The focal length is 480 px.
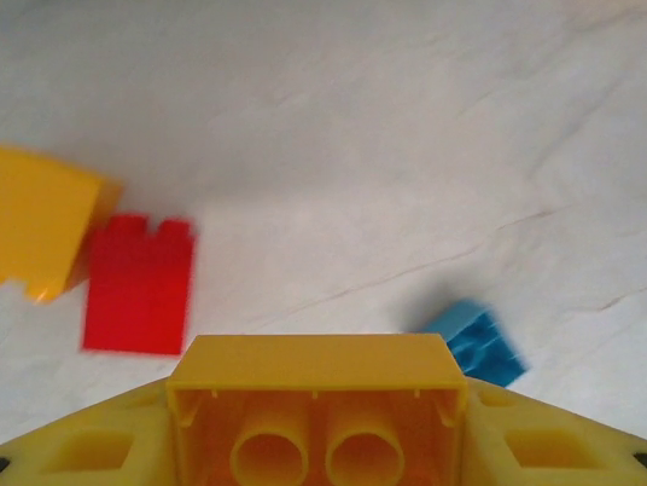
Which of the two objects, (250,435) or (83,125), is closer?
(250,435)

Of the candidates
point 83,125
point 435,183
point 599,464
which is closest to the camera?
point 599,464

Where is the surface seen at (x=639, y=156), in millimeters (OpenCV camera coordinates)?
(143, -39, 215)

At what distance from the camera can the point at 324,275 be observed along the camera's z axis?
19.1cm

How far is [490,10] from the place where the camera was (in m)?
0.20

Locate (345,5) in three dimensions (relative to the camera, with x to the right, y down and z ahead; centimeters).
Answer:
(0.9, -9.4, 18.4)

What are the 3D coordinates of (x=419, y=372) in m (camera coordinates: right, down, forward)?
(0.016, 0.021, 0.078)

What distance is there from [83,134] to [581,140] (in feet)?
0.67

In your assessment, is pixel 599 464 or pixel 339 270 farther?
pixel 339 270

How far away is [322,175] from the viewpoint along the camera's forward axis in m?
0.19

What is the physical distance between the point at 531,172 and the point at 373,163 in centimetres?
7.1

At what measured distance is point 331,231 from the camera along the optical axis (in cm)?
19.0

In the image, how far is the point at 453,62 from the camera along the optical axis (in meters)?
0.19

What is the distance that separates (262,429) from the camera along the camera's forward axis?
0.08 m

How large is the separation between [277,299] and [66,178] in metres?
0.09

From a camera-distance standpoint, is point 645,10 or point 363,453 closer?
point 363,453

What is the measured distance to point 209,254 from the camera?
0.18m

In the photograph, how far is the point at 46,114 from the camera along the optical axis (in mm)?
166

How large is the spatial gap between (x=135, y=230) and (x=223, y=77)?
0.07 meters

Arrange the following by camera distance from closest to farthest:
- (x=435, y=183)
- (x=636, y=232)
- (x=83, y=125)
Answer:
1. (x=83, y=125)
2. (x=435, y=183)
3. (x=636, y=232)

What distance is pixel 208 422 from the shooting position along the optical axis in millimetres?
73

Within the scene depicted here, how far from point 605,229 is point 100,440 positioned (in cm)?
21.9

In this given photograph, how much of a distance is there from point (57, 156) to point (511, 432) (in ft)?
0.55
